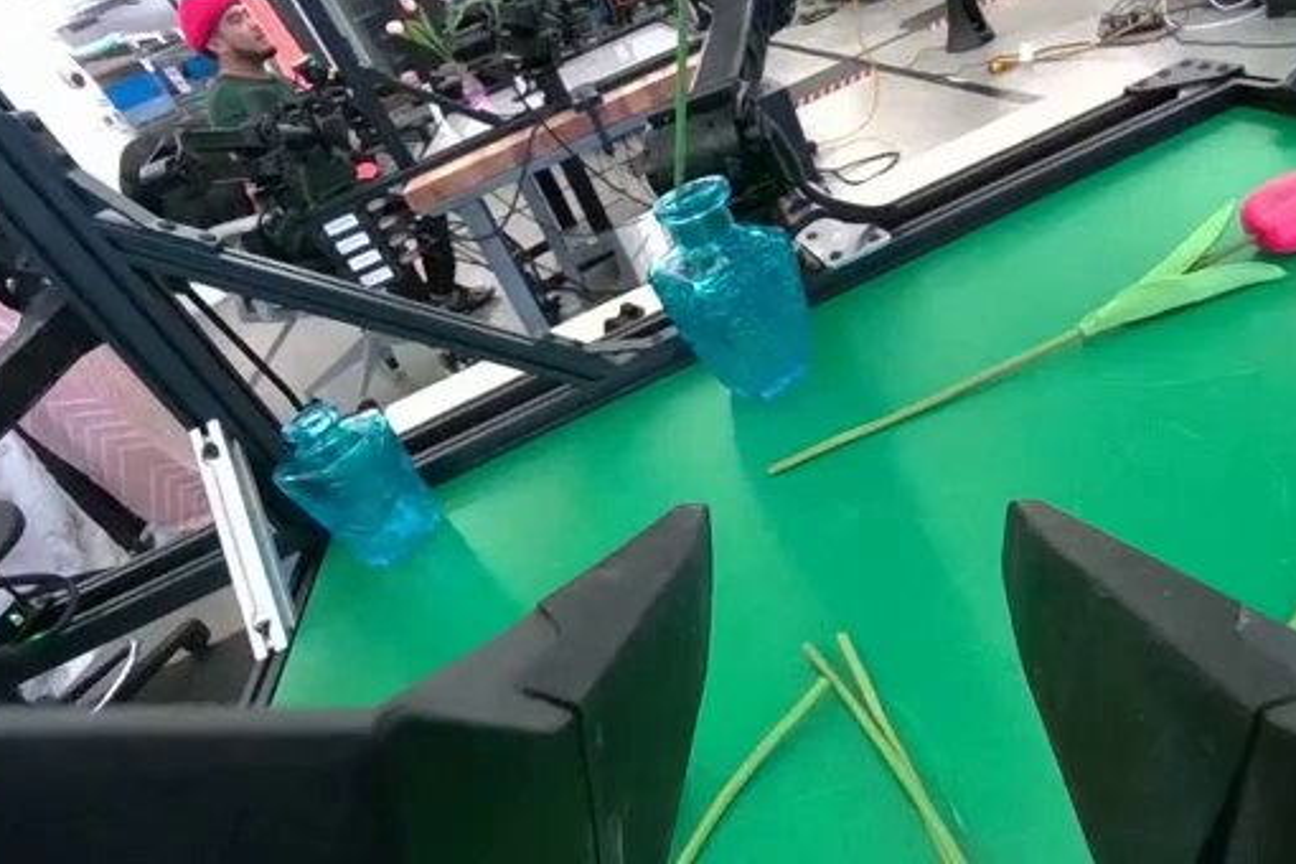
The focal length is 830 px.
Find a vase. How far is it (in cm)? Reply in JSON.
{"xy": [722, 275], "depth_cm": 45.9}
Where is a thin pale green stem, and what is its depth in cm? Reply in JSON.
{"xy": [1068, 339], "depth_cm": 43.7}
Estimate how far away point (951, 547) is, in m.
0.351
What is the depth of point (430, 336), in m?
0.528
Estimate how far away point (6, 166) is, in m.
0.432
